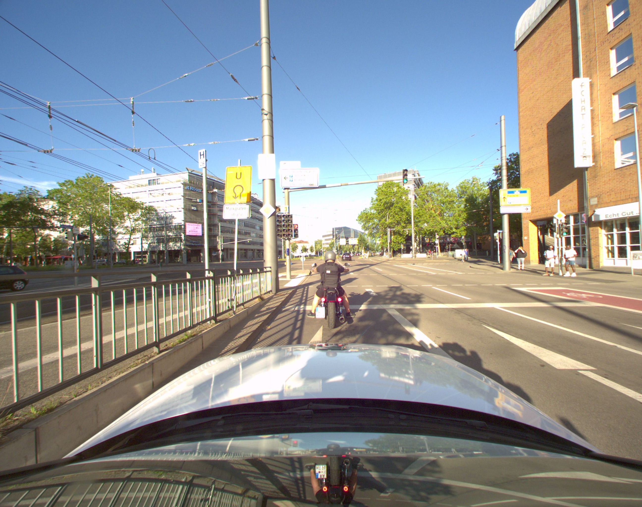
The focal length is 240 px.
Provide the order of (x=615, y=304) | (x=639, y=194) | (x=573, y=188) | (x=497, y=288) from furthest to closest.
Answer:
1. (x=573, y=188)
2. (x=639, y=194)
3. (x=497, y=288)
4. (x=615, y=304)

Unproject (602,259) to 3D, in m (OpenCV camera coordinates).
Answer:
(17.77, 0.47, 15.41)

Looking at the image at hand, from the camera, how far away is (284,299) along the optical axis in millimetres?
7541

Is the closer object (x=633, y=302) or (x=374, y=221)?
(x=633, y=302)

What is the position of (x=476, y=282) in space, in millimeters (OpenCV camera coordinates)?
(7394, 1480, 11725)

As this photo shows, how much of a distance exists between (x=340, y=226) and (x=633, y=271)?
2805cm

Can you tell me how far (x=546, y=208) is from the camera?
1923 centimetres

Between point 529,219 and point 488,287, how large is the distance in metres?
15.8

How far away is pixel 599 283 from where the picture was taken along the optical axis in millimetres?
10859

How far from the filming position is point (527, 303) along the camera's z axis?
22.8ft

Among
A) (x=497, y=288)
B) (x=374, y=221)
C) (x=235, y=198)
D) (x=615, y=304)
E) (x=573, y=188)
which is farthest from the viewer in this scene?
(x=374, y=221)

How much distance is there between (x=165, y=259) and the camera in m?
60.9

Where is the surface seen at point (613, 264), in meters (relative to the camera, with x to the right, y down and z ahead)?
(17.89, 0.75, 14.93)

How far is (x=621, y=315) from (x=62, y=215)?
214 feet

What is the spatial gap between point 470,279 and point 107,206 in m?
65.4

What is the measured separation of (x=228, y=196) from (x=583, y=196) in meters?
22.9

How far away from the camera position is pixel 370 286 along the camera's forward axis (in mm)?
10971

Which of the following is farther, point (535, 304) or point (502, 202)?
point (502, 202)

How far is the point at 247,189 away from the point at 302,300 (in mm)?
3934

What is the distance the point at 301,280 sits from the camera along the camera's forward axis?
539 inches

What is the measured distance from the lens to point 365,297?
8272 mm

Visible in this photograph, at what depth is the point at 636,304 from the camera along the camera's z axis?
6.63m

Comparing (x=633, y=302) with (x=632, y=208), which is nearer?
(x=633, y=302)
